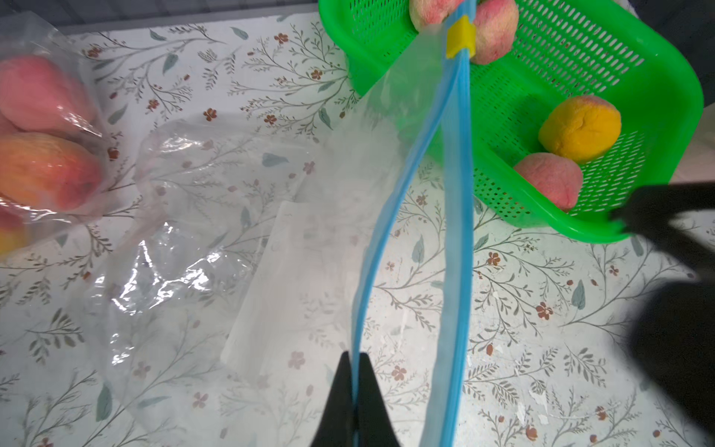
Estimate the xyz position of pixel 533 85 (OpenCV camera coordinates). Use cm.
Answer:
(25.4, -18.6, 36.2)

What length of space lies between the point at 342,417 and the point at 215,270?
9.88 inches

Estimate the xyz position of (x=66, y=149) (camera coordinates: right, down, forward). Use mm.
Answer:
(-283, -67, 243)

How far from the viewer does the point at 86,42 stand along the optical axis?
0.327 metres

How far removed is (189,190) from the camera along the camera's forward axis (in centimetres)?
28.8

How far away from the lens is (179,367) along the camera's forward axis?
24.3 cm

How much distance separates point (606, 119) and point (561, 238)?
13.0 cm

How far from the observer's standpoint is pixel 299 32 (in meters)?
0.360

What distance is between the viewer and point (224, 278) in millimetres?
267

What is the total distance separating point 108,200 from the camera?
0.915 feet

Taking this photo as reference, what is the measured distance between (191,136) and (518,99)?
438 mm

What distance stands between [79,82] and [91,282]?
0.202m

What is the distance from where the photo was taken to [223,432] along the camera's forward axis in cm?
23.2

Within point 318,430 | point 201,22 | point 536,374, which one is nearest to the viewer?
point 318,430

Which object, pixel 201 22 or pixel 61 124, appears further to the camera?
pixel 201 22

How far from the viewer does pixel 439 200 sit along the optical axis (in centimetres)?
31.1

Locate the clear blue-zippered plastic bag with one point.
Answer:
(386,162)

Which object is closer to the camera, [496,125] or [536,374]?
[536,374]
